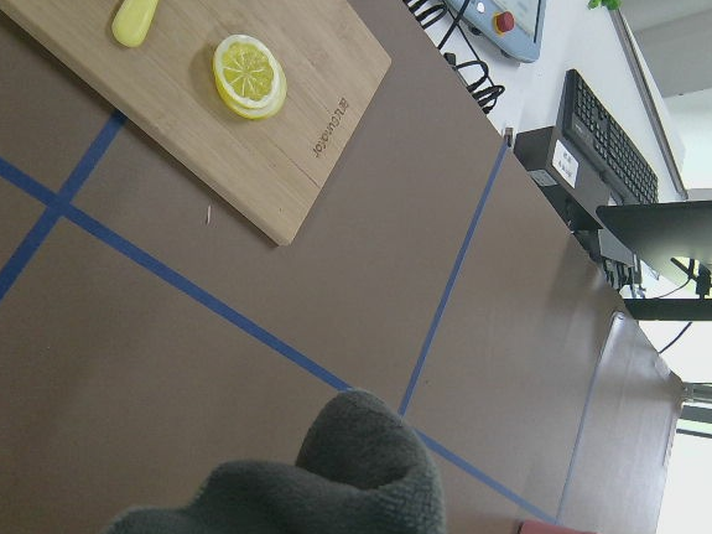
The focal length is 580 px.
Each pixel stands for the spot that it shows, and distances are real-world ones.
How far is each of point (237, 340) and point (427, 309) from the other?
0.807ft

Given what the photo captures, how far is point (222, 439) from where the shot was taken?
0.474 m

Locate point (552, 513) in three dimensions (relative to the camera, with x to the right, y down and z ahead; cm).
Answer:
(28.7, 35.9, 83.0)

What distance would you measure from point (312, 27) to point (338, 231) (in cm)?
18.7

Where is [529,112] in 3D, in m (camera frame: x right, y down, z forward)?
(0.302, -0.270, 1.001)

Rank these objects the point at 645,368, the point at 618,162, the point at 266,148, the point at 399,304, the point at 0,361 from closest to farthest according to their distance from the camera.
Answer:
the point at 0,361, the point at 266,148, the point at 399,304, the point at 645,368, the point at 618,162

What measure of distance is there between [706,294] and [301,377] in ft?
2.794

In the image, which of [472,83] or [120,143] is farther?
[472,83]

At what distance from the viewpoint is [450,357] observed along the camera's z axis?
67.7 cm

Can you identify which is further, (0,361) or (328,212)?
(328,212)

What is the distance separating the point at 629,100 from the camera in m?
1.297

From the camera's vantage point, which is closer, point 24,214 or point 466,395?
point 24,214

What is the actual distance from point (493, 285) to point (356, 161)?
0.887 feet

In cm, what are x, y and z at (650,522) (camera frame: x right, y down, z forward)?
(56.2, 48.7, 108.0)

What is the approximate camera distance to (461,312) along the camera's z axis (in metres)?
0.693

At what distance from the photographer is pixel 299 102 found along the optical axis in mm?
515

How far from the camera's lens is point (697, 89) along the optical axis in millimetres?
2067

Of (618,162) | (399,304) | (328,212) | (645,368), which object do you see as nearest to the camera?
(328,212)

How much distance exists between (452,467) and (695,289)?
0.646 m

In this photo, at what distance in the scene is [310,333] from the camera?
0.537 metres

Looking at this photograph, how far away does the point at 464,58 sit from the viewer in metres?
0.838

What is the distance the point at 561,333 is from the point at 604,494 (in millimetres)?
312

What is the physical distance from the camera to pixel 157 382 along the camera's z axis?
43.8 cm
